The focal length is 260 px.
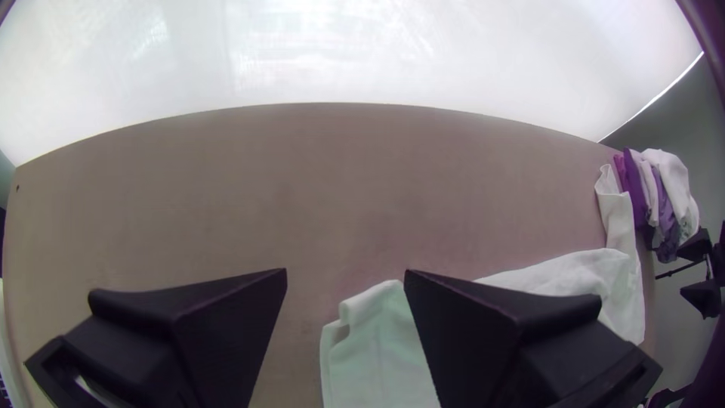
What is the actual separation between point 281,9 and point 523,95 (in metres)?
0.328

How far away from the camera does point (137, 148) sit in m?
0.135

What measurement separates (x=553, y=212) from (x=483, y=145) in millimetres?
107

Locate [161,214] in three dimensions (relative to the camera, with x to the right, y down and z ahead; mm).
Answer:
(-109, 4, 128)

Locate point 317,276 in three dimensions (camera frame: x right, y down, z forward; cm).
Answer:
(-1.5, 3.6, 13.8)

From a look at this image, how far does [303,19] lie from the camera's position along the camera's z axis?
23.8 centimetres

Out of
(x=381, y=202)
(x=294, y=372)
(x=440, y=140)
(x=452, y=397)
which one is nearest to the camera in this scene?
(x=452, y=397)

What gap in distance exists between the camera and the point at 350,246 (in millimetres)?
147

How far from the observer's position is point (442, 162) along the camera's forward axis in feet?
0.597

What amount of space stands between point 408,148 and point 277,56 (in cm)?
19.0

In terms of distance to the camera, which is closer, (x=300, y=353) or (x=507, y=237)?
(x=300, y=353)

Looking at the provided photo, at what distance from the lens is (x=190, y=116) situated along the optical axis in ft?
0.496

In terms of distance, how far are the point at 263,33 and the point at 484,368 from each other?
0.329 meters

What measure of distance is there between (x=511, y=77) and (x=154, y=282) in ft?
1.460

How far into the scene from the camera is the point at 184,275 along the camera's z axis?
4.78 inches

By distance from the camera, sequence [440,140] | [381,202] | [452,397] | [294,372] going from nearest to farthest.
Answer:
[452,397] → [294,372] → [381,202] → [440,140]

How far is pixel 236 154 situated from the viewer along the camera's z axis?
0.492 ft

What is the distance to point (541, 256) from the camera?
0.179 m

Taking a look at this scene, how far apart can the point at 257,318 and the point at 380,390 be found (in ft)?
0.315

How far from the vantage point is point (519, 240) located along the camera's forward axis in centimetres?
17.7

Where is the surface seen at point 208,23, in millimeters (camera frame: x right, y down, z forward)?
(-159, -217, 215)

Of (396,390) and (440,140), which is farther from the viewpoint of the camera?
(440,140)
